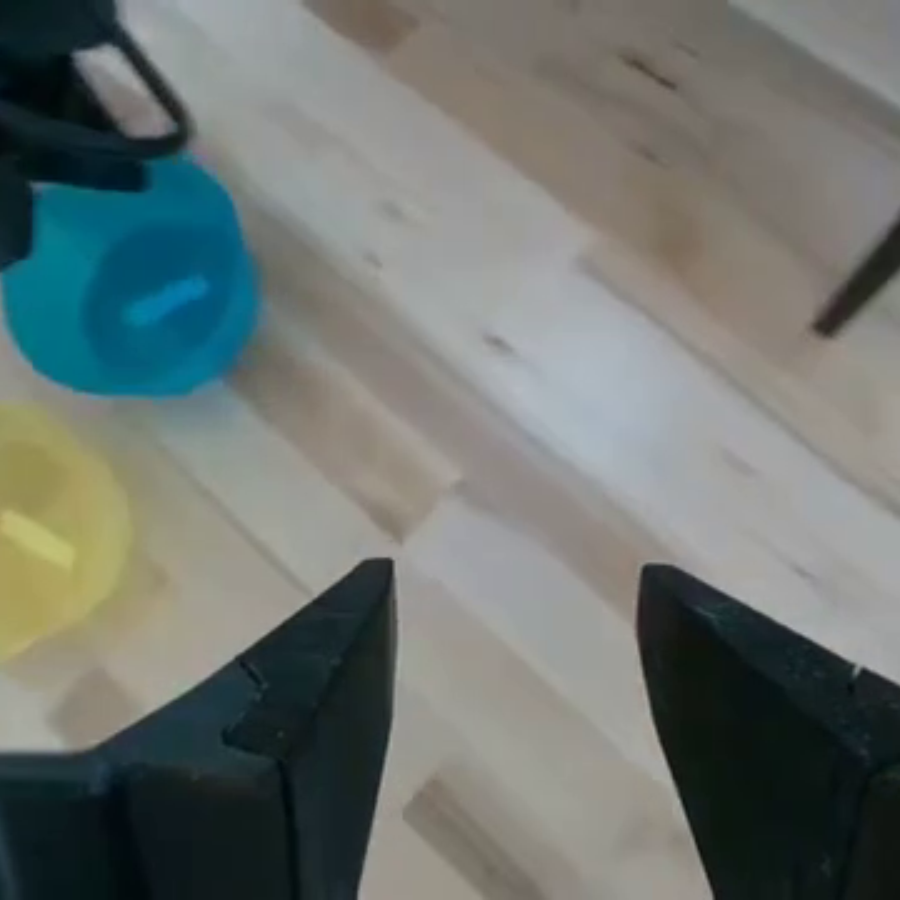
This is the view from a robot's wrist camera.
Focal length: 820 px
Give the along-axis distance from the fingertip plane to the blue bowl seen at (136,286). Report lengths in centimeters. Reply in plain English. Something like 32.6 centimeters.
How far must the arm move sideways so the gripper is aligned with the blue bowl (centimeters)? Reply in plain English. 17.1 centimeters to the left or so.
